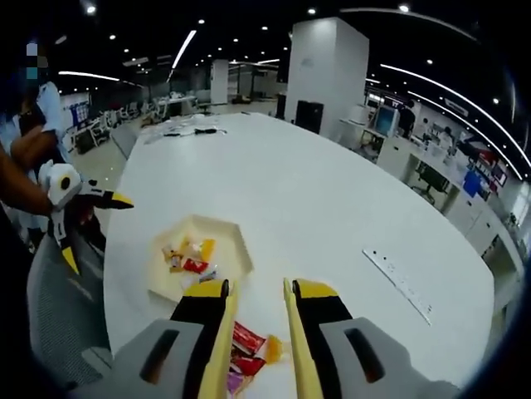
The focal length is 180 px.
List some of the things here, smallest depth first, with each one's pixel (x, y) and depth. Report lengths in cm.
- red candy packet: [246, 341]; 20.0 cm
- red candy packet: [192, 265]; 29.5 cm
- beige hexagonal tray: [231, 258]; 33.0 cm
- computer monitor: [387, 118]; 158.8 cm
- white cabinet: [394, 155]; 161.7 cm
- black speaker: [309, 114]; 235.9 cm
- black speaker: [280, 106]; 312.6 cm
- gray mesh chair: [160, 114]; 422.6 cm
- gray mesh chair: [203, 103]; 502.2 cm

